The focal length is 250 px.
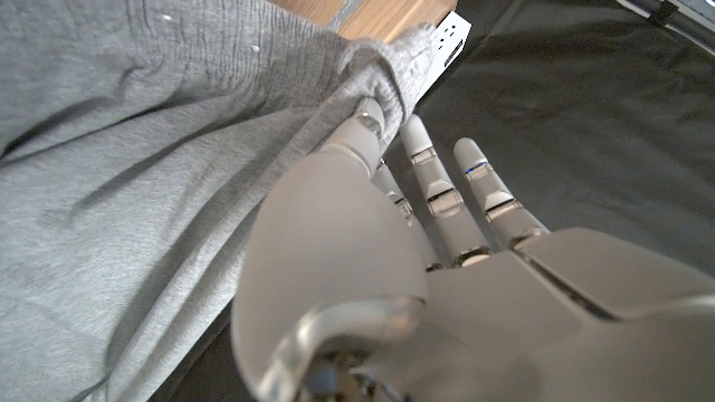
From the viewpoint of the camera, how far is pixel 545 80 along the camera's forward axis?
1.596ft

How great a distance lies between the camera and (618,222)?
1.401ft

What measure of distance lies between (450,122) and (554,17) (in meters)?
0.264

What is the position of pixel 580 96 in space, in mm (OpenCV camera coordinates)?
(418, -202, 466)

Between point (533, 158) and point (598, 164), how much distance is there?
0.337ft

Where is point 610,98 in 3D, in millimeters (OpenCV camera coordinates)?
(461, -192, 453)

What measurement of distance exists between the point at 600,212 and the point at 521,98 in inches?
9.42

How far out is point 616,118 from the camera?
44.7 cm

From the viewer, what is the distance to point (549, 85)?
1.586ft

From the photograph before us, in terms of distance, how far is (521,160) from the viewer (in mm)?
476

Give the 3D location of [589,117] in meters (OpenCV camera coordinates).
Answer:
(0.427, -0.162, 0.458)

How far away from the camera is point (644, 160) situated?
1.407ft

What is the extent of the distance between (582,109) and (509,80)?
0.450 ft

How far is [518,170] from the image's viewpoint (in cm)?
47.4

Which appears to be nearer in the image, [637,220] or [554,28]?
[637,220]

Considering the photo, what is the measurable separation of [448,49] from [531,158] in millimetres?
247

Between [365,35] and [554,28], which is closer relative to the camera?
[365,35]

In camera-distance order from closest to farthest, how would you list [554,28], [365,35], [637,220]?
[365,35] < [637,220] < [554,28]

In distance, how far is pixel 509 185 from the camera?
47.3 centimetres

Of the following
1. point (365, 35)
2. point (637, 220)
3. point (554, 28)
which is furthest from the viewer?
point (554, 28)

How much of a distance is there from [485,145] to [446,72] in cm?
17.6

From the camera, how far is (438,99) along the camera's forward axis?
0.534 meters

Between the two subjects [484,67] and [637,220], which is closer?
[637,220]
